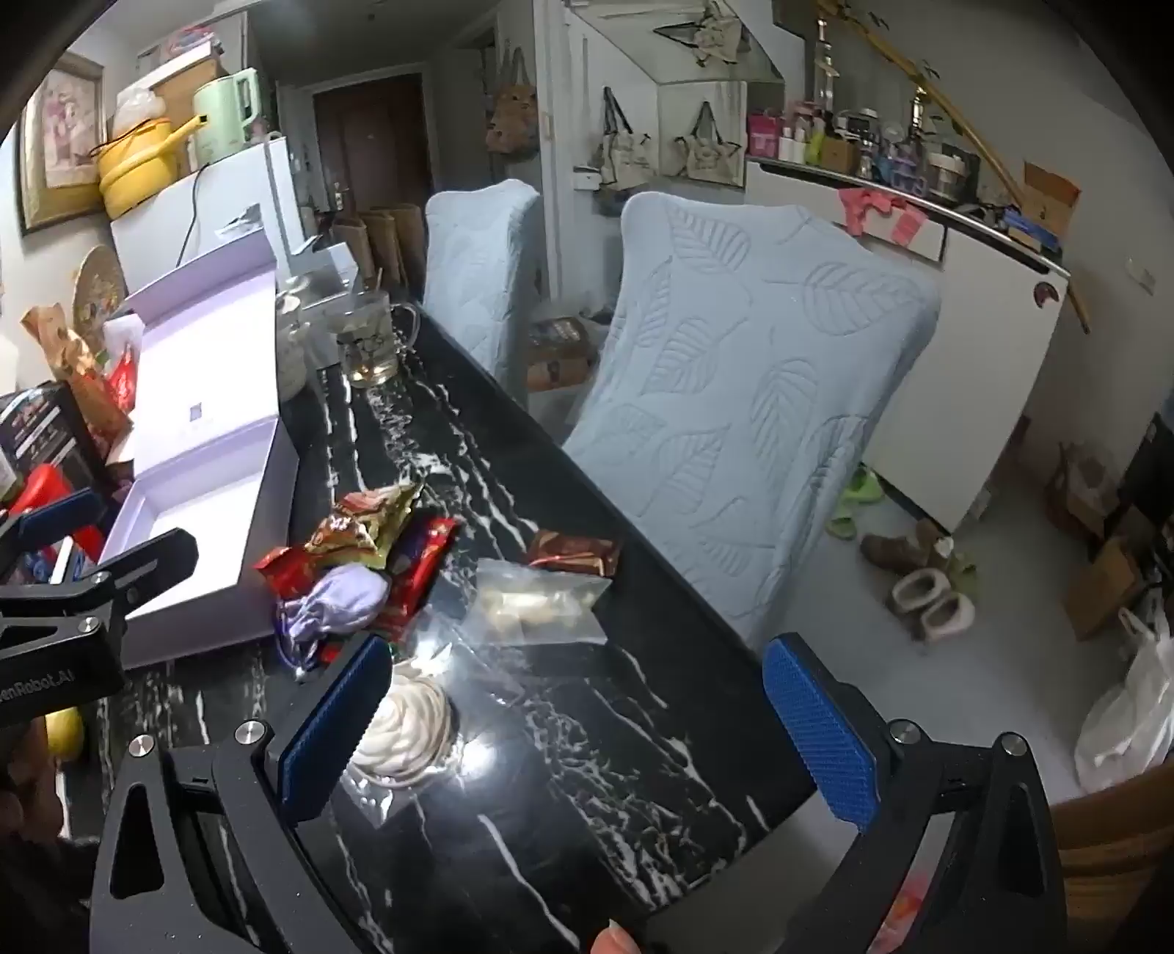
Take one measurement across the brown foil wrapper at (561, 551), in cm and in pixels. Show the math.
True span ≈ 6.2 cm
Edges: (529, 546), (617, 560)
Apparent span = √((617 - 529)² + (560 - 546)²) = 89 px
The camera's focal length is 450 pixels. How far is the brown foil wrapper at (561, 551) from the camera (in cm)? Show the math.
Distance = focal length × true span / apparent span = 450 × 6.2 / 89 = 31.3 cm
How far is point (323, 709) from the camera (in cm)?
7.2
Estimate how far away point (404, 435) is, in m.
0.44
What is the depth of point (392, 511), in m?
0.30
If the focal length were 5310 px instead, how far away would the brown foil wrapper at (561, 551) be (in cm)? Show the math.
Distance = focal length × true span / apparent span = 5310 × 6.2 / 89 = 369.9 cm
